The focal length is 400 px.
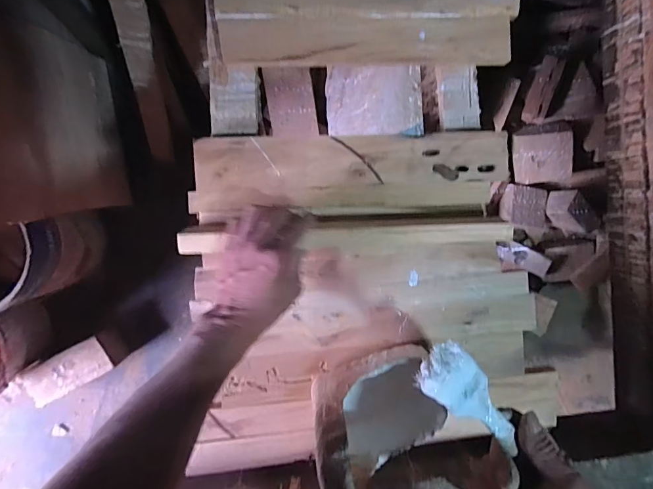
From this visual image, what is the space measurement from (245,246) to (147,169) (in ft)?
2.855

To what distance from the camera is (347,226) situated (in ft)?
1.724

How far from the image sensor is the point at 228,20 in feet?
1.603

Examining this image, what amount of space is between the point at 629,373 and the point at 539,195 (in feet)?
2.163

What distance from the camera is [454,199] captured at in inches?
20.51

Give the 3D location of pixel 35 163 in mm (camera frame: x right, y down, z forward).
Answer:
(-596, -169, 843)

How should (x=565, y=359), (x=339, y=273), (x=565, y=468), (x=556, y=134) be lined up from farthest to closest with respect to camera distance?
(x=565, y=359)
(x=556, y=134)
(x=339, y=273)
(x=565, y=468)

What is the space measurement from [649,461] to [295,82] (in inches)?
39.97

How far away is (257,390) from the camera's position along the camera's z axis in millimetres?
535

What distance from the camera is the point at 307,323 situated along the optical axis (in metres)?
0.527

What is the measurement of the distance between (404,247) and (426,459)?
29.6 cm

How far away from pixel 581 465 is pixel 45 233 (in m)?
1.054

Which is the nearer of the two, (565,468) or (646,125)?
(565,468)

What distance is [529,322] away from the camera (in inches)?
21.62

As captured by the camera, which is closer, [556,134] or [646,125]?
[646,125]

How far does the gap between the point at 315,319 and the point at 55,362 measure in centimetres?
98.0

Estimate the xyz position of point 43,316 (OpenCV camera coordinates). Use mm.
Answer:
(-796, 198, 1186)

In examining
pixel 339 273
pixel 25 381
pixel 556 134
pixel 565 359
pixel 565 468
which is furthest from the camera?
pixel 565 359

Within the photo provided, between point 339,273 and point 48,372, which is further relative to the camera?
point 48,372

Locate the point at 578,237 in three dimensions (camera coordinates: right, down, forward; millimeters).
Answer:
(829, -23, 1249)

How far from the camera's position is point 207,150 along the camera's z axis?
0.494 metres

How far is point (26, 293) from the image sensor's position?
0.920 meters

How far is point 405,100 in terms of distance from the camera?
2.969 ft
